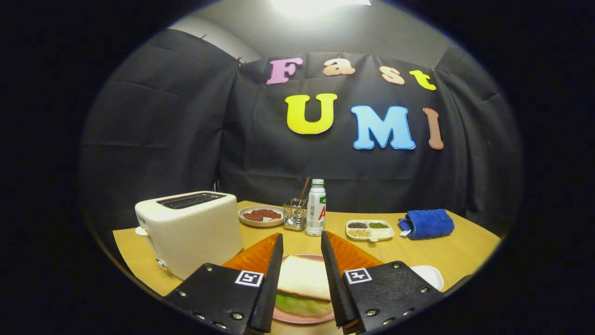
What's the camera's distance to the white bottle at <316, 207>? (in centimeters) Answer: 44.0cm
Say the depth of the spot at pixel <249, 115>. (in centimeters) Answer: 90.3cm
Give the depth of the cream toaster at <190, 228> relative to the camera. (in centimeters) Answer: 16.9cm
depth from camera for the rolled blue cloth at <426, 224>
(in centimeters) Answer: 33.1cm
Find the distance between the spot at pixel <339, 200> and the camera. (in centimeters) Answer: 74.4cm
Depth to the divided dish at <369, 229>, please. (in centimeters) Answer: 43.0cm
